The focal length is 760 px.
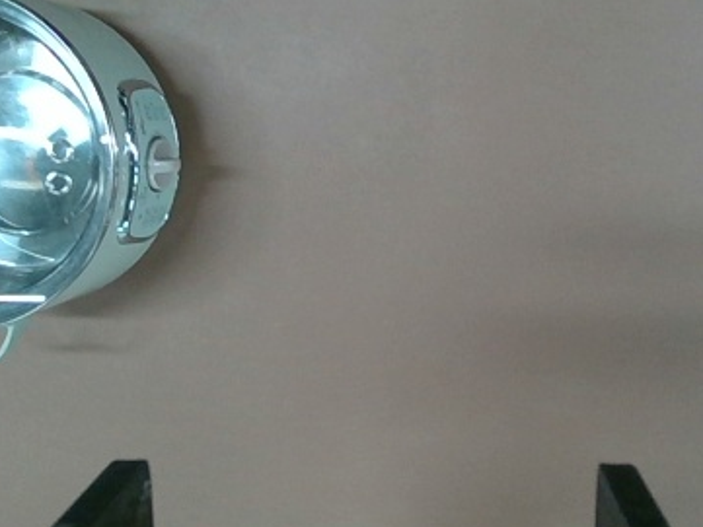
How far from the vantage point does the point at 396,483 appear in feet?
2.27

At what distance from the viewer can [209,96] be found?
2.130ft

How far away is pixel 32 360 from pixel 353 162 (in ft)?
1.13

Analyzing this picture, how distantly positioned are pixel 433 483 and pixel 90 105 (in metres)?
0.43

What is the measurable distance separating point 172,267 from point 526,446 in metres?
0.35

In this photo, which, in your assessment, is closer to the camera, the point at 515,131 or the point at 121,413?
the point at 515,131

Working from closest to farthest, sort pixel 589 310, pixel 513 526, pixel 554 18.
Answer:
pixel 554 18
pixel 589 310
pixel 513 526

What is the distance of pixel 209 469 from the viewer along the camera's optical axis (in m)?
0.71

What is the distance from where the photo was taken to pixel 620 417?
655 mm

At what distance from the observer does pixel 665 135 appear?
1.991ft

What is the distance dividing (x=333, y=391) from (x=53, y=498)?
28.4 centimetres

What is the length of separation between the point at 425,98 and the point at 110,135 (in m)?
0.25

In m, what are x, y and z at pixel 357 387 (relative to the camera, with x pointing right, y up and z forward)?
(0.007, -0.110, 0.680)

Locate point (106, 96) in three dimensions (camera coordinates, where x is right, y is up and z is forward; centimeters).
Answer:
(-16.9, 11.6, 53.2)

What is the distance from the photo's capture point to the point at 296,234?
661mm

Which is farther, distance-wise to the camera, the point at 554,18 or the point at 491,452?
the point at 491,452

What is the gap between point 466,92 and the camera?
621 millimetres

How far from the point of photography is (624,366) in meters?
0.65

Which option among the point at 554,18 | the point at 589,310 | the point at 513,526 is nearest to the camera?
the point at 554,18

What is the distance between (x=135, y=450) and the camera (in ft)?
2.35

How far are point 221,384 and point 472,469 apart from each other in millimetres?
238

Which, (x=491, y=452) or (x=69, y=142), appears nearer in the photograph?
(x=69, y=142)

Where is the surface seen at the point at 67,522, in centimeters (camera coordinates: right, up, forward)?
(-4.8, -4.4, 13.4)
